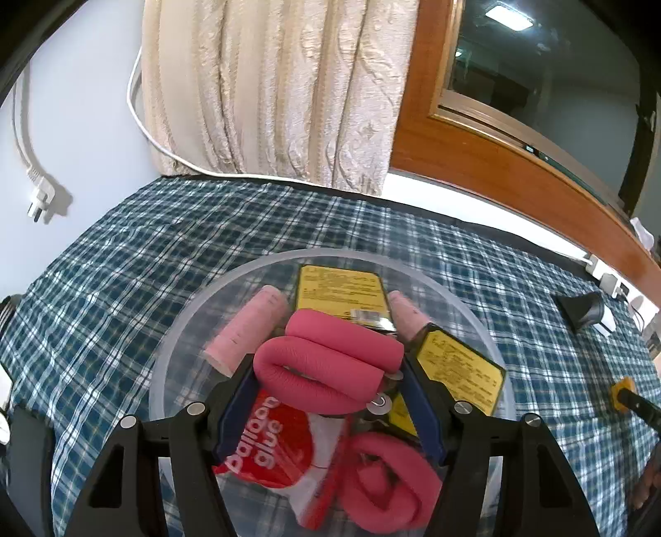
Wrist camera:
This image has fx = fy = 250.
What depth does the camera see pixel (333, 201) at? 0.362 m
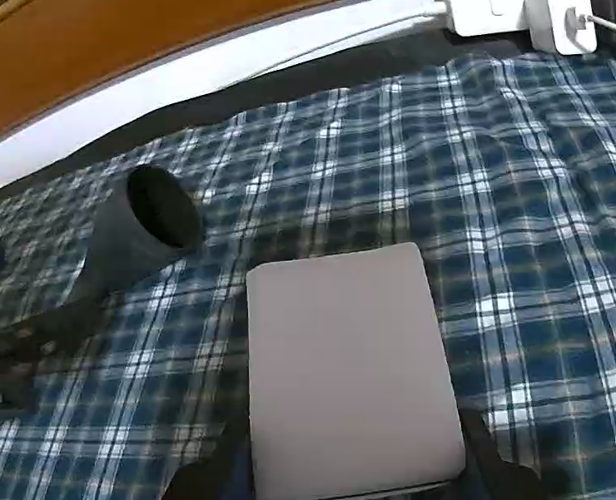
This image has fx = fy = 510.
What depth does the camera see pixel (231, 87) at? 0.392 m
